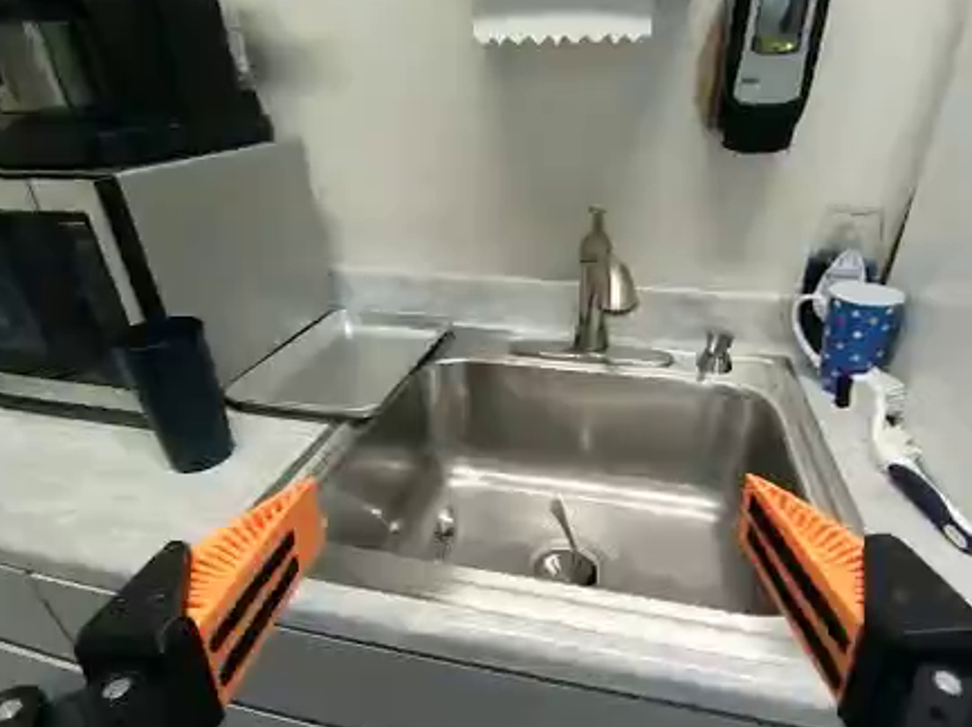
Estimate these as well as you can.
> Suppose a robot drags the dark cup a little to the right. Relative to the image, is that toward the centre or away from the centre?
toward the centre
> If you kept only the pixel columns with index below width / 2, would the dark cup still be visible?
yes
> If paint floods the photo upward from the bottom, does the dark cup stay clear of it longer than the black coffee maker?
no
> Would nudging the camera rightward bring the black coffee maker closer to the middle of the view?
no
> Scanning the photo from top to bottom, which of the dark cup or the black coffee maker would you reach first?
the black coffee maker
